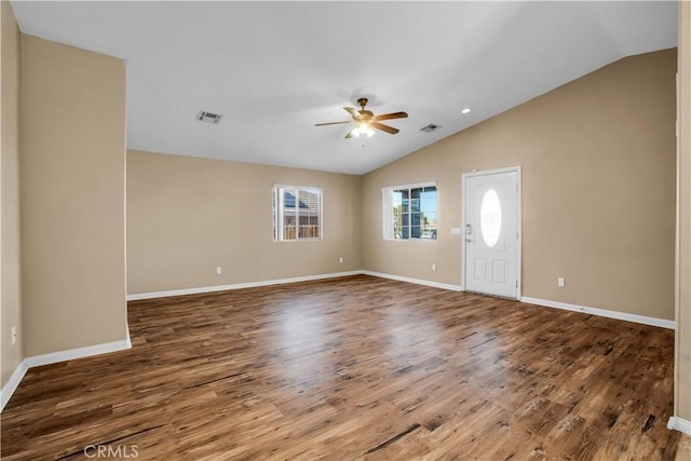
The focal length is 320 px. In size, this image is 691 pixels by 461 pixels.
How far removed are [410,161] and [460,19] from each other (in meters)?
3.96

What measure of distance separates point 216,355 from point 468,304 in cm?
367

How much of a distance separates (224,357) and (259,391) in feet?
2.62

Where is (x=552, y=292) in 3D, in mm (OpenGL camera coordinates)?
(3117, -928, -4891)

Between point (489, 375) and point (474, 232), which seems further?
point (474, 232)

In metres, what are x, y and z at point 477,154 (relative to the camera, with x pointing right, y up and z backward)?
(2.35, 1.34, -5.76)

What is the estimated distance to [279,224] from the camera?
700cm

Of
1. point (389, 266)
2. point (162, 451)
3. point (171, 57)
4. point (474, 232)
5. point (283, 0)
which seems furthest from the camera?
point (389, 266)

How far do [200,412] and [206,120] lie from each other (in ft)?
12.8

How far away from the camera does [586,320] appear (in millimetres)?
4203

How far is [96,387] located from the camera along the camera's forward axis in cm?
248

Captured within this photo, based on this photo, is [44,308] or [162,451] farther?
[44,308]

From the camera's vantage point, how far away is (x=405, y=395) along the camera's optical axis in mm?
2336

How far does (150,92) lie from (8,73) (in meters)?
1.44

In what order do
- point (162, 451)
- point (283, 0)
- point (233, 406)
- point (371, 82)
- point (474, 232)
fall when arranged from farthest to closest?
point (474, 232), point (371, 82), point (283, 0), point (233, 406), point (162, 451)

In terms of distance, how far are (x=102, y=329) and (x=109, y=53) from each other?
2667 millimetres

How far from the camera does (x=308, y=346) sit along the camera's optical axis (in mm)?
3338

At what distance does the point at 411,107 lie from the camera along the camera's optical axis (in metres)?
4.79

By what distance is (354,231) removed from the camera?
816 cm

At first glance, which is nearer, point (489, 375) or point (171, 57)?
point (489, 375)

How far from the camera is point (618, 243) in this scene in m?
4.29

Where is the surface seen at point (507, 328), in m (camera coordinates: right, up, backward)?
(1.93, -1.17, -3.86)

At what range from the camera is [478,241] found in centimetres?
579
